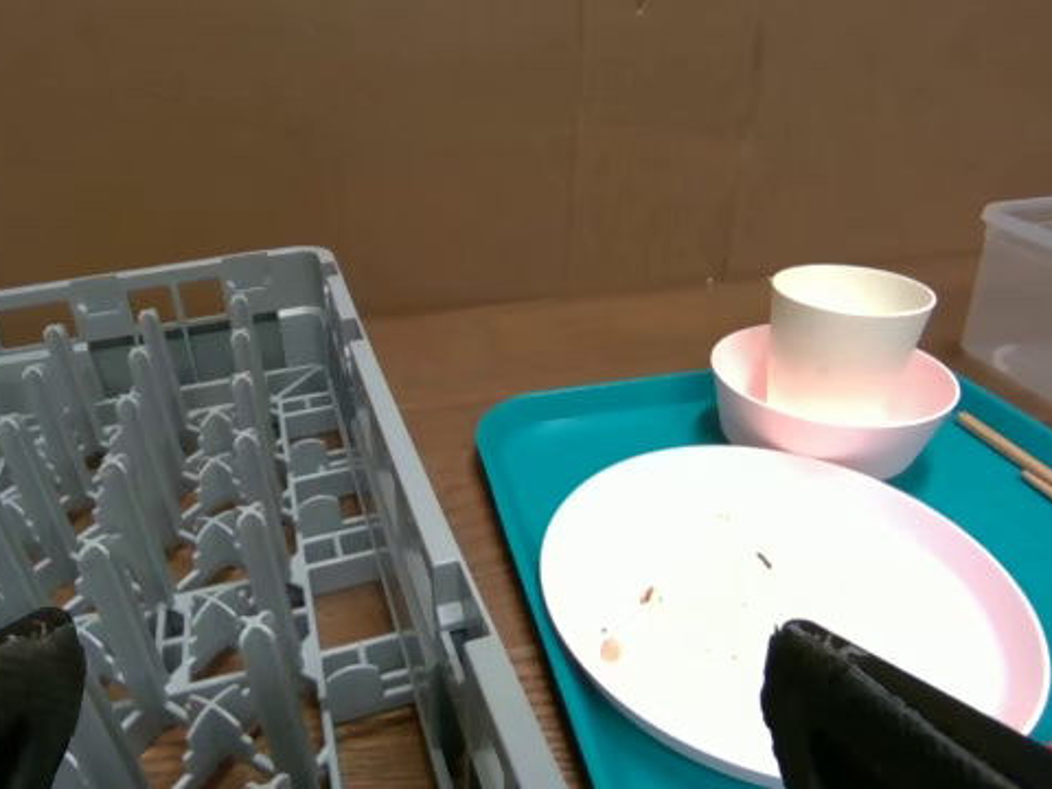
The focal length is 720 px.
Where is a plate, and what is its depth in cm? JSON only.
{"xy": [715, 540], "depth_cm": 33.4}
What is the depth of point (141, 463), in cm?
33.5
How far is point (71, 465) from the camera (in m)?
0.408
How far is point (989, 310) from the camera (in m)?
0.456
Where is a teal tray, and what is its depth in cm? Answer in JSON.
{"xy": [553, 435], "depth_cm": 43.2}
